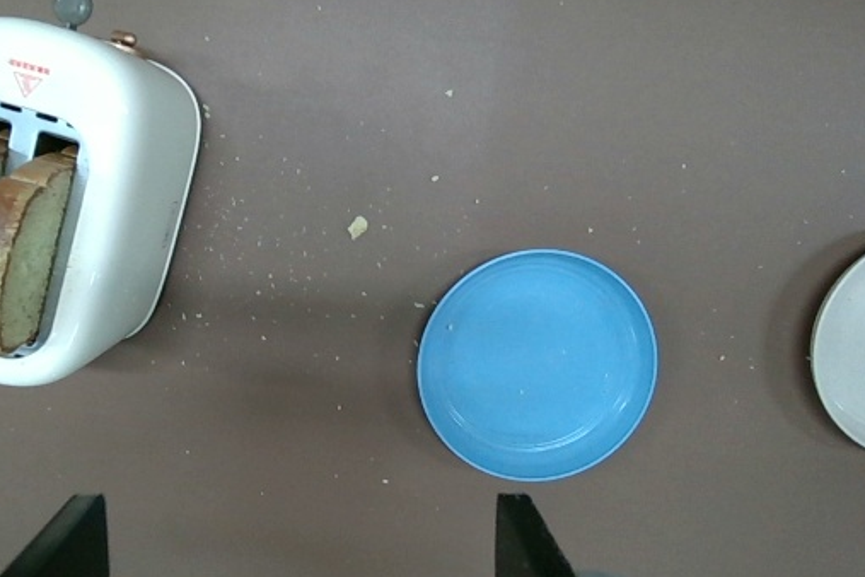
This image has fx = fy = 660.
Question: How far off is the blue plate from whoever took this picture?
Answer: 558 millimeters

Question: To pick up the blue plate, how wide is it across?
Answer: 194 millimeters

